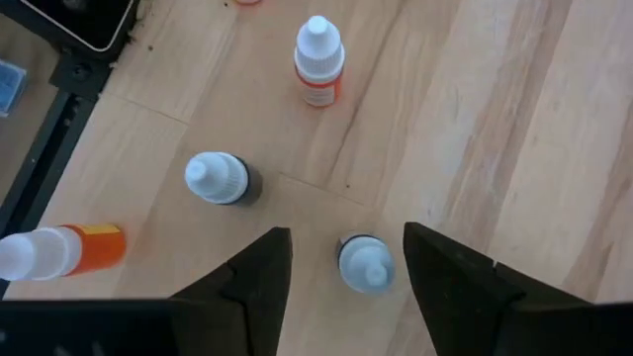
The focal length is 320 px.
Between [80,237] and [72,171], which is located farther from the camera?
[72,171]

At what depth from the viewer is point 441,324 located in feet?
0.264

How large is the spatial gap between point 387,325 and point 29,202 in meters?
0.167

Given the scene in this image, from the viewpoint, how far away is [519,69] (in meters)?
0.141

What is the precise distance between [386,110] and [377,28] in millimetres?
39

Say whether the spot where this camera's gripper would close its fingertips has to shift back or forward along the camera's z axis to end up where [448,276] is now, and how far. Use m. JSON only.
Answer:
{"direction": "back", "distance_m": 0.033}

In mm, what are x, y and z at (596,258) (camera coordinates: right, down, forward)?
(116, 33, 132)

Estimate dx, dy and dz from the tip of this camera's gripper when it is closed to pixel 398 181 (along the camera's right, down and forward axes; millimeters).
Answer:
(24, -18, 29)

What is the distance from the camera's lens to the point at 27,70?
0.495 feet

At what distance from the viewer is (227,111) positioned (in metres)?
0.143

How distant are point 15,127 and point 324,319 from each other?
166mm

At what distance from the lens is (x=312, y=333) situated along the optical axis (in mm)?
132

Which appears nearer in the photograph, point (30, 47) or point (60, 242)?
point (60, 242)

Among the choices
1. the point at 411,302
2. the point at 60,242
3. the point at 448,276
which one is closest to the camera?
the point at 448,276

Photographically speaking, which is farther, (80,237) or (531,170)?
(531,170)

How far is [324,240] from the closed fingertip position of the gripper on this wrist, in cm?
2.9

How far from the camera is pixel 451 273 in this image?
74 mm

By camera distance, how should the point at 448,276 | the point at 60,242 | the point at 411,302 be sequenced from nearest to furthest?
the point at 448,276 → the point at 60,242 → the point at 411,302

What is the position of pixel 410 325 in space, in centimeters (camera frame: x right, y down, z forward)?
(3.8, 6.0, 13.1)

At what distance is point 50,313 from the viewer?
0.034 m

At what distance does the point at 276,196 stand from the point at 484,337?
0.309 feet

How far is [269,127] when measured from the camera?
142 millimetres

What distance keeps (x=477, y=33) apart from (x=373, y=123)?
63 millimetres

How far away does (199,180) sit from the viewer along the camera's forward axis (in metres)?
0.095

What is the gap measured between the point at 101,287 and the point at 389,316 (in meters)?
0.123

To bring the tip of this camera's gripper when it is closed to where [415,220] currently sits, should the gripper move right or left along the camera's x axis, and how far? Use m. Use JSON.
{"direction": "right", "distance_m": 0.031}

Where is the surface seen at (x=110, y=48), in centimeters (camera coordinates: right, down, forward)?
(-9.0, -5.7, 13.8)
